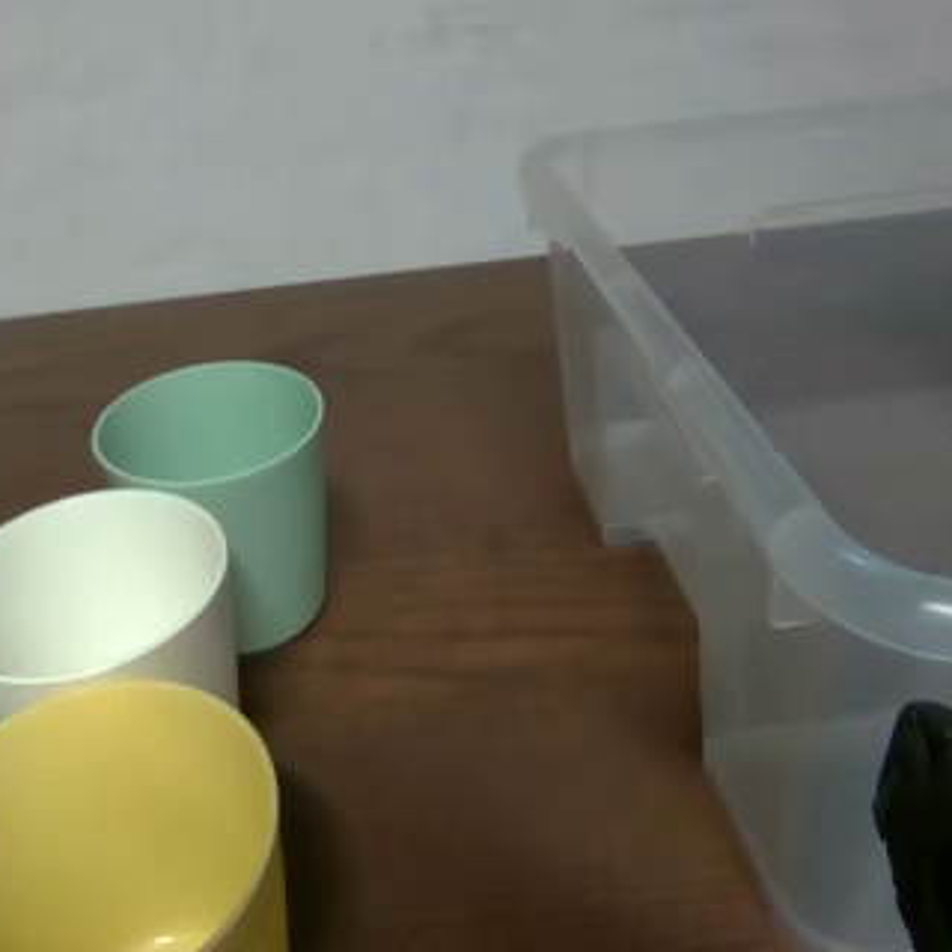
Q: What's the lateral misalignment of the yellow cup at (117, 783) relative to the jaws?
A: Estimate: 2.6 in left.
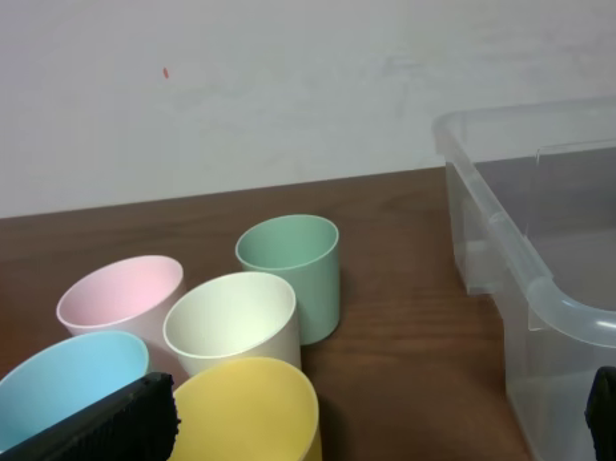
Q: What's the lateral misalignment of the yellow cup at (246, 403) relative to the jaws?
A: Estimate: 2.6 in left.
